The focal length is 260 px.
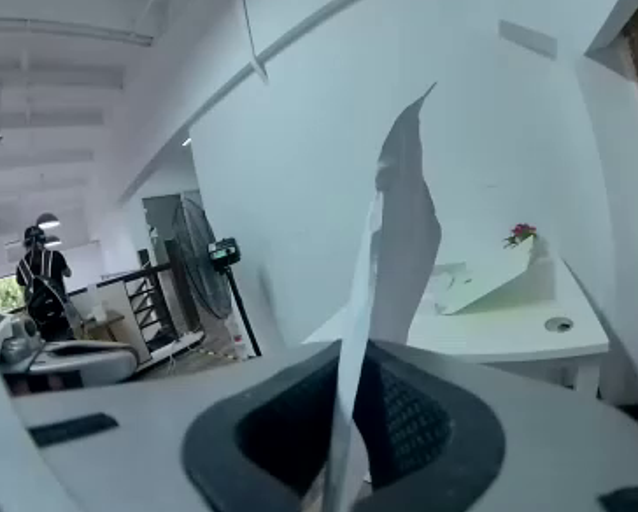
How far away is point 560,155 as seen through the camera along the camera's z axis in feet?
2.238

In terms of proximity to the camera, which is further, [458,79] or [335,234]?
[335,234]

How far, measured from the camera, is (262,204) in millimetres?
1701

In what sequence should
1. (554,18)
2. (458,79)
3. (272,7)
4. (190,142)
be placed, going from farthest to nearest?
1. (190,142)
2. (272,7)
3. (458,79)
4. (554,18)

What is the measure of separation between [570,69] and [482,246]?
745mm

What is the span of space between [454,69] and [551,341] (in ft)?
3.341

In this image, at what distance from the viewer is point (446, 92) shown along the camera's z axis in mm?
866

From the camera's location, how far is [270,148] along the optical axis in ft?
5.007

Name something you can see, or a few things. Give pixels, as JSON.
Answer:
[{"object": "sheet", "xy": [398, 214]}]

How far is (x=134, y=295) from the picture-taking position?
3.026 meters

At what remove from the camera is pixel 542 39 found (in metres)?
0.509

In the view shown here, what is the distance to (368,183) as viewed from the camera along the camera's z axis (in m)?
1.201

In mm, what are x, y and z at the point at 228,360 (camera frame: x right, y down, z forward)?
(-891, 1031, 2555)

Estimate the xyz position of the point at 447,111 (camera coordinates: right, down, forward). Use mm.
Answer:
(515, -579, 888)

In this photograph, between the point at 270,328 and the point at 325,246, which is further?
the point at 270,328

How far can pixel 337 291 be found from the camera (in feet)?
4.926

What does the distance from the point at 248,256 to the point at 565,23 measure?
211.6 centimetres

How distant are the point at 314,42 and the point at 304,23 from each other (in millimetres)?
127
